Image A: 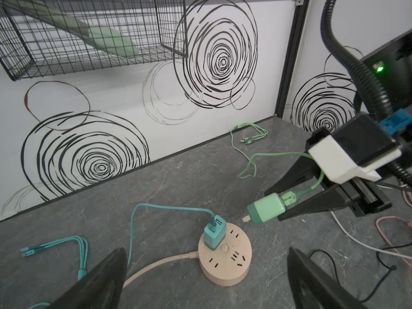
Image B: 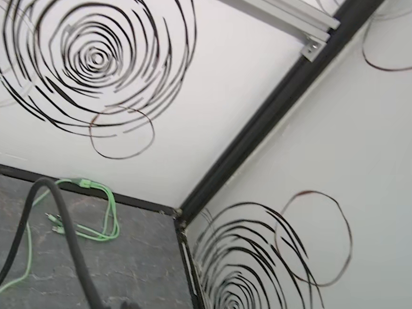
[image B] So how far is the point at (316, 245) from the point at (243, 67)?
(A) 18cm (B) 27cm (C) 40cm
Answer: B
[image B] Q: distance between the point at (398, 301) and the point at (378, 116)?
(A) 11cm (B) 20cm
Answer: B
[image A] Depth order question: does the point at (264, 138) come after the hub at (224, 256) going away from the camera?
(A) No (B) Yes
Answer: B
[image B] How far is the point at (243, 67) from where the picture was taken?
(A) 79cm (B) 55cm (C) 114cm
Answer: B
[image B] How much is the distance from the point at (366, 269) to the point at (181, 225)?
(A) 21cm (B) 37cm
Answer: B
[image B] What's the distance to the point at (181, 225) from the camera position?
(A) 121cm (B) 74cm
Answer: B
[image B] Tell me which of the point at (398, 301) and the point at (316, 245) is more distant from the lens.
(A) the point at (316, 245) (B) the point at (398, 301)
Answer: A
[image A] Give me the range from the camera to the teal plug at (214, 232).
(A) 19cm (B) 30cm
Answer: B
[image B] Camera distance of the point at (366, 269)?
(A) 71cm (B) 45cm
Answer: B
